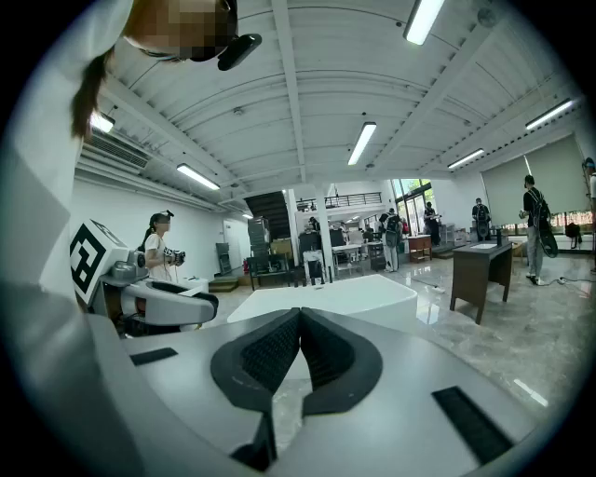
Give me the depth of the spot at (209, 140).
1821 mm.
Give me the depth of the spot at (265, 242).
4146 mm.
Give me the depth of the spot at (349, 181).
3829 mm.
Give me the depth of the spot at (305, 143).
2381 mm.
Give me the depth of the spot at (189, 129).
1459 mm.
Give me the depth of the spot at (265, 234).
4272 mm.
